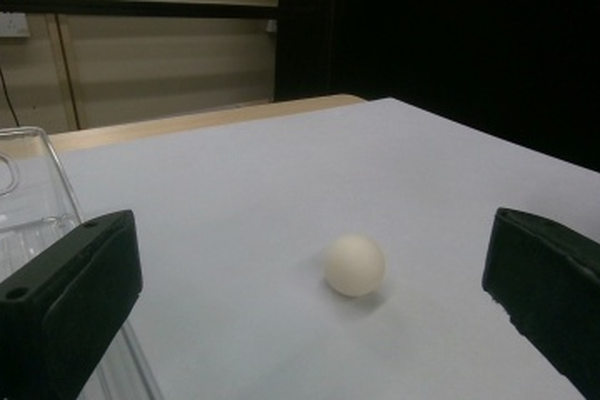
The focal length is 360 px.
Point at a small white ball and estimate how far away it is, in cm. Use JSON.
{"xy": [354, 269], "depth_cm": 22.2}
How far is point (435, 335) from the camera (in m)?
0.223
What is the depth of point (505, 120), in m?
0.865
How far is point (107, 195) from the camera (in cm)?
31.1
